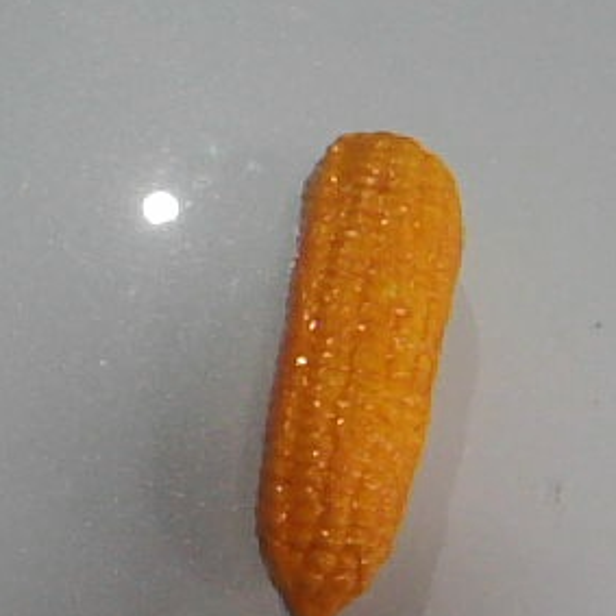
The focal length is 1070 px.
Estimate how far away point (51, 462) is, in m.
0.302
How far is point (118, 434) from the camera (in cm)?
30.5
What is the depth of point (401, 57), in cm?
34.9
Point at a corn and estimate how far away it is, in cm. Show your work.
Pixel: (375, 275)
Endpoints: (278, 368), (428, 392)
Apparent size = sqrt((428 - 278)**2 + (392 - 368)**2) = 152 px
Real size ~ 3.9 cm
Depth = focal length * real size / apparent size = 1070 * 3.9 / 152 = 27.5 cm
